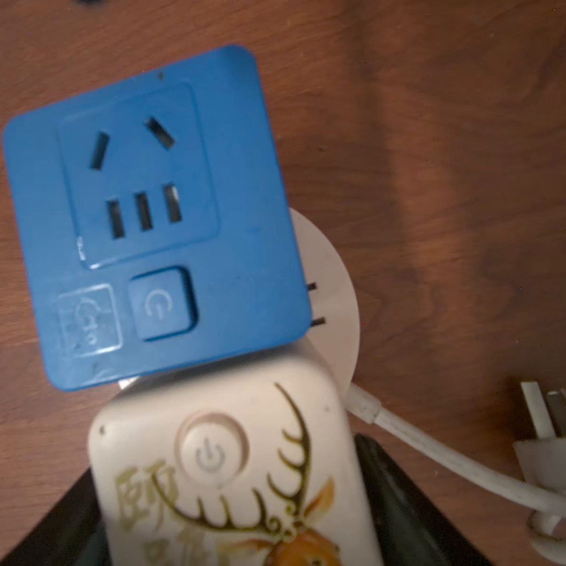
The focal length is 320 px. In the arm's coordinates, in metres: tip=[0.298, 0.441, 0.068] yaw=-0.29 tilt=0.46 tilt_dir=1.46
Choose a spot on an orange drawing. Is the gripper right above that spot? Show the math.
Orange drawing: pixel (295, 545)
Going straight down, the gripper lands at: (250, 460)
Offset right in the picture ≈ 0.012 m
Offset up in the picture ≈ 0.006 m, ignoring height (the point only appears below the landing spot because of the viewpoint)
Picture right, in the arm's axes = (cos(yaw), sin(yaw)) = (cos(-0.29), sin(-0.29)) = (0.958, -0.286)
Picture up, in the arm's axes = (-sin(yaw), cos(yaw)) = (0.286, 0.958)
Move = offset right * picture right + offset up * picture up = 0.012 * (0.958, -0.286) + 0.006 * (0.286, 0.958) = (0.013, 0.002) m
Target = tip + move = (0.298, 0.441) + (0.013, 0.002) = (0.311, 0.443) m
Distance to move = sqrt(0.013^2 + 0.002^2) = 0.013 m
Lined up (within 0.02 m)? 0.013 < 0.02, so yes
